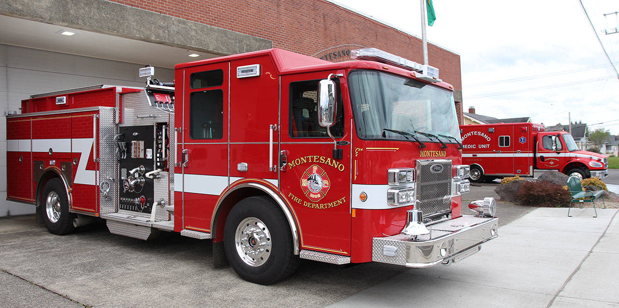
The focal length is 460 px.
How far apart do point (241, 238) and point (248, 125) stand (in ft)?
4.43

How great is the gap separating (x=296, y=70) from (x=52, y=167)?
18.3ft

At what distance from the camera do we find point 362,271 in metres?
6.09

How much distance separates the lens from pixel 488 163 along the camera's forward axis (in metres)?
20.2

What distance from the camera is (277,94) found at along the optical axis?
17.3ft

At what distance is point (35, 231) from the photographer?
8.63 m

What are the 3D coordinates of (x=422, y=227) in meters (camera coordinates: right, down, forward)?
(1.09, 0.71, 4.45)

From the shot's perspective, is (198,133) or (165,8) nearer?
(198,133)

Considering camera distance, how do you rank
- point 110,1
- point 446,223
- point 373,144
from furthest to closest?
point 110,1 > point 446,223 > point 373,144

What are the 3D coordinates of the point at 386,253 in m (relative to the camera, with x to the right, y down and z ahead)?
(0.75, 0.96, 4.48)

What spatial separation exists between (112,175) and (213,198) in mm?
2575

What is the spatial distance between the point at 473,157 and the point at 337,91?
17.6m

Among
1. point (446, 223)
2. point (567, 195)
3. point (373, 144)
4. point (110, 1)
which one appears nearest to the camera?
point (373, 144)

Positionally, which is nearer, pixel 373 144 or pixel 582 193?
pixel 373 144

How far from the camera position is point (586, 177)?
17938 mm

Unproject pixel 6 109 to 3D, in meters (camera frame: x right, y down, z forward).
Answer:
(-6.75, -0.98, 10.27)

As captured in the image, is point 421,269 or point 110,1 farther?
point 110,1

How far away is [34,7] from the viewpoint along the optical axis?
26.5 ft

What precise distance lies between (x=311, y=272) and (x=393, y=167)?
2.05 m

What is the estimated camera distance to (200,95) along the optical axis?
6.11 meters

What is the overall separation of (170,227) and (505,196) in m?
10.8

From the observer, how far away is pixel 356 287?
213 inches

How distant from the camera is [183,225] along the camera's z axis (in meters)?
6.24
